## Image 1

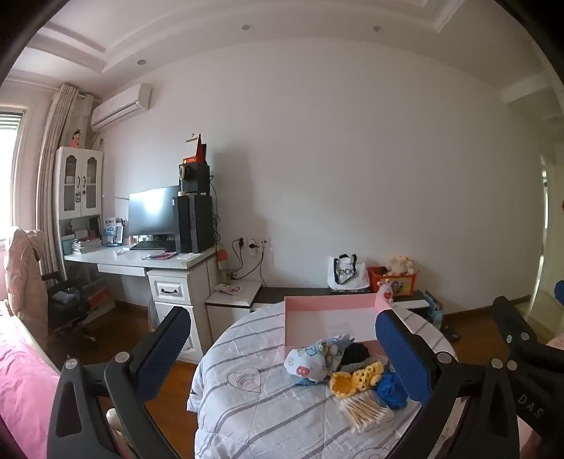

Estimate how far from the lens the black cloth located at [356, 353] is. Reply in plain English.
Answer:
Somewhere near 31 cm.
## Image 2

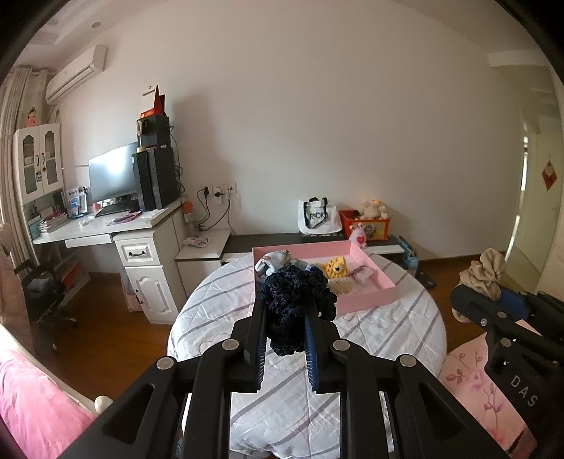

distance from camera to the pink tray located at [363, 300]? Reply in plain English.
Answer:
Around 41 cm.
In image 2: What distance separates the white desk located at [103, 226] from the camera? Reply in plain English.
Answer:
Estimated at 99 cm.
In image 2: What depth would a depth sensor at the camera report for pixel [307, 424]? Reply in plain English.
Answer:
I'd say 22 cm.
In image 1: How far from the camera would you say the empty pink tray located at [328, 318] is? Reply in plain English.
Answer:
Close to 50 cm.
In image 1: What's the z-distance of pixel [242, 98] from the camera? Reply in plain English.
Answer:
It's 147 cm away.
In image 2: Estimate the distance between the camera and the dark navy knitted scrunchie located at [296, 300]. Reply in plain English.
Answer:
Looks like 11 cm.
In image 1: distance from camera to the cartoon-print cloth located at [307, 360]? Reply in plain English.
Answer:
Around 28 cm.
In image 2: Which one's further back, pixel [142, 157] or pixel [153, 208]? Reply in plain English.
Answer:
I think pixel [153, 208].
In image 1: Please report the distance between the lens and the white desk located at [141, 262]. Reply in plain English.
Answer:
About 113 cm.
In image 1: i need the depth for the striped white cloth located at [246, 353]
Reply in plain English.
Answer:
It's roughly 36 cm from the lens.
